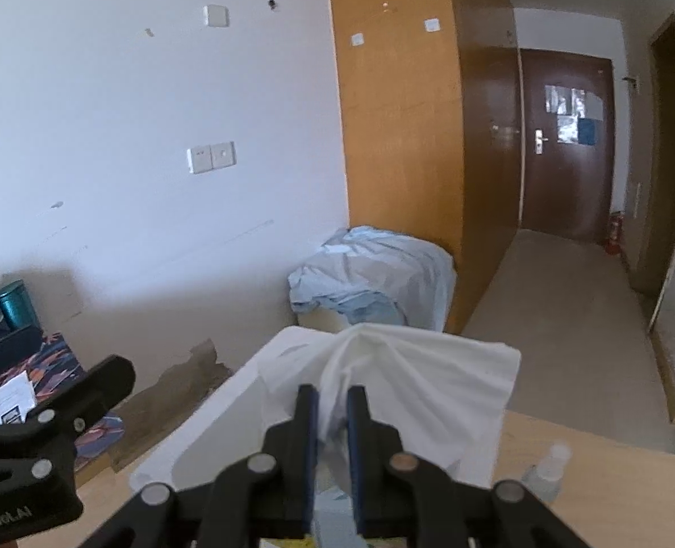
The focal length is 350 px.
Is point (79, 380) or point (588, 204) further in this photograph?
point (588, 204)

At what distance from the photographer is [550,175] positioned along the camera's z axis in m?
3.055

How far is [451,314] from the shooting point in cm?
156.2

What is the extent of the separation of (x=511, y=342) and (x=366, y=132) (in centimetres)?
128.1

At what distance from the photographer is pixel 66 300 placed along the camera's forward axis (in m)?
0.722

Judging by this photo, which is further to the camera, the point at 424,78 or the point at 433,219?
the point at 433,219

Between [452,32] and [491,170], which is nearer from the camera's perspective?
[452,32]

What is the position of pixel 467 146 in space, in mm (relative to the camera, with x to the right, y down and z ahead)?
(551, -554, 1349)

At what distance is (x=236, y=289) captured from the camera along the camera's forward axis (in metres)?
1.235

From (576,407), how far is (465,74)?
4.936 feet

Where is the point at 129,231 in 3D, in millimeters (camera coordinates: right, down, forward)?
(-591, -134, 864)

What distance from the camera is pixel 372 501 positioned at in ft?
0.214

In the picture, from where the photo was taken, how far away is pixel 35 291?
0.642 m

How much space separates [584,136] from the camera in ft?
8.775

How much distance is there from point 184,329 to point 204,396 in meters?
0.288

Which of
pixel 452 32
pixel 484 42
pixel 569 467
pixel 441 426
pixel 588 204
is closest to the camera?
pixel 441 426

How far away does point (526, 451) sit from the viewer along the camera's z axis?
0.301 metres

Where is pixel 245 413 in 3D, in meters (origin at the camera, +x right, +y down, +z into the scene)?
(-0.061, 0.091, 0.211)

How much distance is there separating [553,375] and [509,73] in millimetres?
2222

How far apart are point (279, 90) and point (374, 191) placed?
0.653 m

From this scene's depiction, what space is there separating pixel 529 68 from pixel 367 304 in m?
3.308

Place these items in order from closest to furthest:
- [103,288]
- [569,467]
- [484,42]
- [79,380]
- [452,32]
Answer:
[79,380]
[569,467]
[103,288]
[452,32]
[484,42]

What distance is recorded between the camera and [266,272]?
135.1 cm
